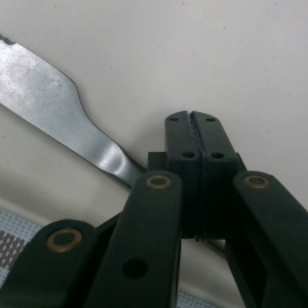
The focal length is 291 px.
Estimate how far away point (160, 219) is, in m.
0.061
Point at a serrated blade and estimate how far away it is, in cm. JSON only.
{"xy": [0, 68], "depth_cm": 10.0}
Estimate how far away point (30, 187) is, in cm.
9.9
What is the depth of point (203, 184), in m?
0.079
